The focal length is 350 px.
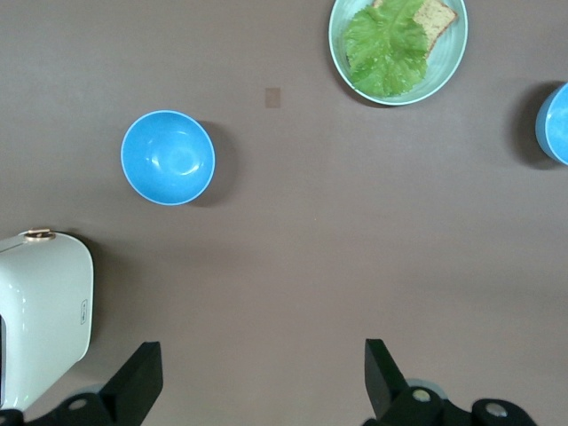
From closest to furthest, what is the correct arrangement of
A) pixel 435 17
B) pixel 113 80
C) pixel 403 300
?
pixel 435 17, pixel 113 80, pixel 403 300

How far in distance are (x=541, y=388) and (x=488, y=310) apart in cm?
19.0

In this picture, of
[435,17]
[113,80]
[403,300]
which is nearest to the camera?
[435,17]

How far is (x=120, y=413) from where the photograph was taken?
11.4 centimetres

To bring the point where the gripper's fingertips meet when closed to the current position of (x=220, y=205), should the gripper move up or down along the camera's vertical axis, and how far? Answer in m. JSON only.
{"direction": "up", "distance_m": 0.081}

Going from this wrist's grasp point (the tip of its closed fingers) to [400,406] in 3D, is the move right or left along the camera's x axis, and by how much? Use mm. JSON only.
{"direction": "right", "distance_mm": 44}

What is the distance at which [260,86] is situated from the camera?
1.718ft

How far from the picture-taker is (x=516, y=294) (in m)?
0.588

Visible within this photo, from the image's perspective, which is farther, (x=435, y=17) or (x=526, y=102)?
(x=526, y=102)

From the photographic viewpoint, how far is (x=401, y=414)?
9.5cm

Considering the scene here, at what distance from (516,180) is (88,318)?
0.737 m

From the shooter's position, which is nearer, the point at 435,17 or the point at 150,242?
the point at 435,17

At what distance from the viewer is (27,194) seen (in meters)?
0.554

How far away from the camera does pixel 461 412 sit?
0.103 meters

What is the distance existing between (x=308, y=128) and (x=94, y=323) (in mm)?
497

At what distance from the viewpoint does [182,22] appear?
50.6cm

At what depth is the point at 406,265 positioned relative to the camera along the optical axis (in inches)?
22.77

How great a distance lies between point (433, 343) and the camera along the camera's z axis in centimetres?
60.6

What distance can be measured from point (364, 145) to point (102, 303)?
0.515 meters

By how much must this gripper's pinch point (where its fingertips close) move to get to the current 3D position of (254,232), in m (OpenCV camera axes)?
(-0.043, -0.036, 0.403)

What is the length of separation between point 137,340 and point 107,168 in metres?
0.302

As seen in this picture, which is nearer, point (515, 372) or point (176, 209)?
point (176, 209)

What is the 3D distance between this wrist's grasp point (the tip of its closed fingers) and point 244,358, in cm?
48.9

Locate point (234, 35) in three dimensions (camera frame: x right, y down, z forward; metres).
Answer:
(-0.078, -0.271, 0.510)

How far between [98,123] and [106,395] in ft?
1.719

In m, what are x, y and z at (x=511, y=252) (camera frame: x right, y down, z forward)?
(0.378, 0.060, 0.574)

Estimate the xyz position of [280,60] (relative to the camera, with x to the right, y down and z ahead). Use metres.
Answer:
(-0.009, -0.235, 0.517)
